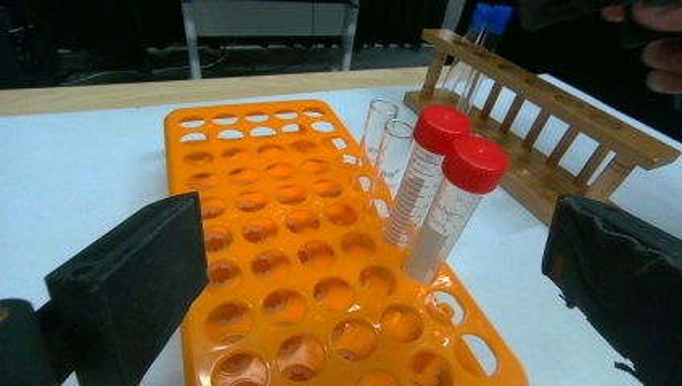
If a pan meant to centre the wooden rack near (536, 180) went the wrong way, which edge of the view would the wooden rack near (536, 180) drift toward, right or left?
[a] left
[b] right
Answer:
[b]
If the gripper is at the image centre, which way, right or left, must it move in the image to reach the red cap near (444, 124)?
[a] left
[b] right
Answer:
[b]
